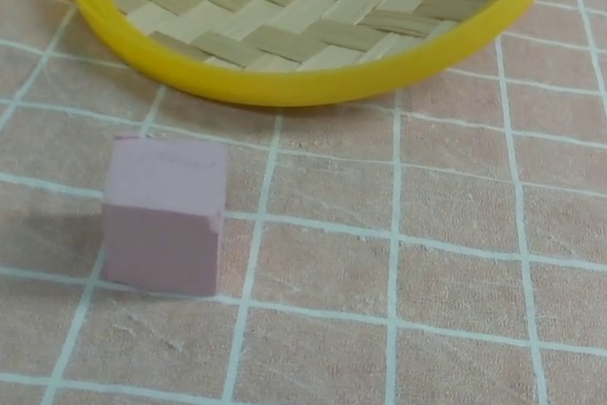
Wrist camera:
Input: Width of the small pink cube greater than 20 mm? Write 1 for yes and 0 for no.
Output: 1
Input: which of the shallow woven bamboo lid and the small pink cube does the camera see from farther away
Output: The shallow woven bamboo lid
Input: From the image, estimate how long the small pink cube really is. No need to be exact.
Output: 48 mm
